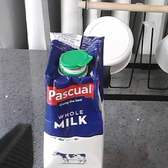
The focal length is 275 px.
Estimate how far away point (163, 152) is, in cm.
43.9
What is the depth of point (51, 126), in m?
0.295
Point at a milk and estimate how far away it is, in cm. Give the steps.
Pixel: (75, 130)
Opposite edges: (46, 112), (103, 113)
Size in pixels = sqrt((103 - 46)^2 + (113 - 112)^2) = 57 px
Physical size ≈ 6.3 cm
Depth = focal length * physical size / size in pixels = 275 * 6.3 / 57 = 30.4 cm
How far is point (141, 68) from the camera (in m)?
0.652
